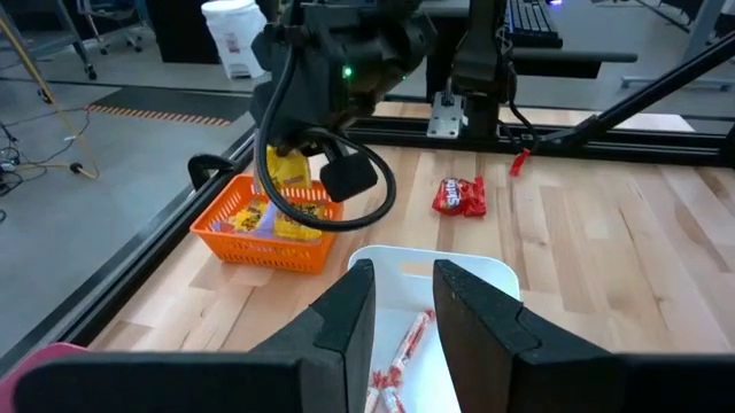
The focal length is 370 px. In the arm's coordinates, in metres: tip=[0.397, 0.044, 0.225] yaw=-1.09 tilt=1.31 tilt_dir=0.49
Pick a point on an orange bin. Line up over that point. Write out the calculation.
Orange bin: at (277, 252)
Where the gripper would land: below the image
Offset right in the image ≈ -0.118 m
Offset up in the image ≈ 0.219 m
Image right, in the arm's axes = (cos(yaw), sin(yaw)) = (cos(-1.09), sin(-1.09)) = (0.462, -0.887)
Image up, in the arm's axes = (-sin(yaw), cos(yaw)) = (0.887, 0.462)
Move = offset right · image right + offset up · image up = -0.118 · (0.462, -0.887) + 0.219 · (0.887, 0.462) = (0.140, 0.206) m
Goal = tip + move = (0.397, 0.044) + (0.140, 0.206) = (0.537, 0.250) m
Length of the move = √(0.140² + 0.206²) = 0.249 m
Already lined up (within 0.02 m)? 0.249 ≥ 0.02, so no
